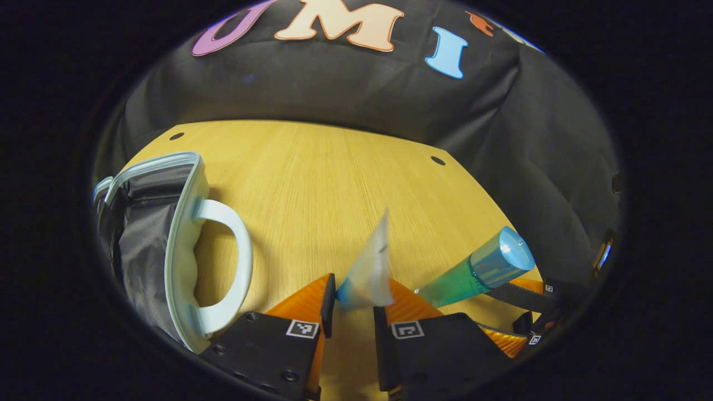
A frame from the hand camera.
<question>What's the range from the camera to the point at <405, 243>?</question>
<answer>23.5 cm</answer>
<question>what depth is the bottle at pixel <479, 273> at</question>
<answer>9.0 cm</answer>
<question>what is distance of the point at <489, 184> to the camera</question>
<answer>53.2 cm</answer>
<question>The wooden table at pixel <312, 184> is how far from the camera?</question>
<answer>28.0 cm</answer>
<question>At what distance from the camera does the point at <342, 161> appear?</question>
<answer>35.5 cm</answer>
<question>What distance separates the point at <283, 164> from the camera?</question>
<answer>30.1 cm</answer>
